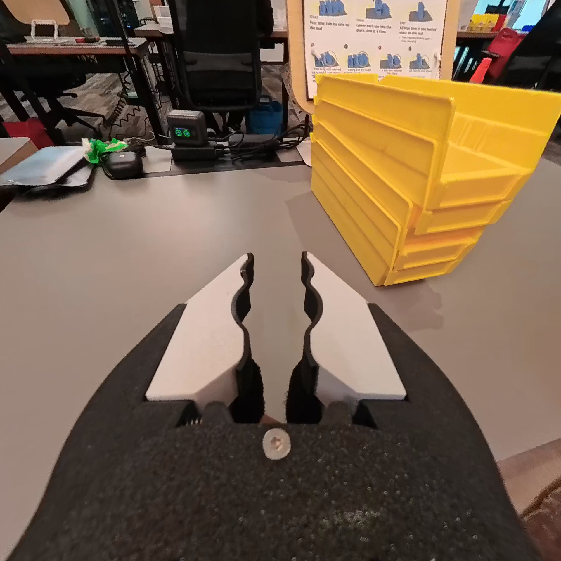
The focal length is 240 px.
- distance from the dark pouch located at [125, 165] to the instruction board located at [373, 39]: 527 millimetres
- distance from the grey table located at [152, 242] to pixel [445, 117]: 376 millimetres
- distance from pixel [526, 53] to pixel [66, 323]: 3370 millimetres
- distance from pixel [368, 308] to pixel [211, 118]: 2314 millimetres
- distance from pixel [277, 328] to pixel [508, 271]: 351 millimetres
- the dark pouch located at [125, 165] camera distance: 477 millimetres
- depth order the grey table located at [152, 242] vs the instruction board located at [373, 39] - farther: the instruction board
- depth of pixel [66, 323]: 268 millimetres
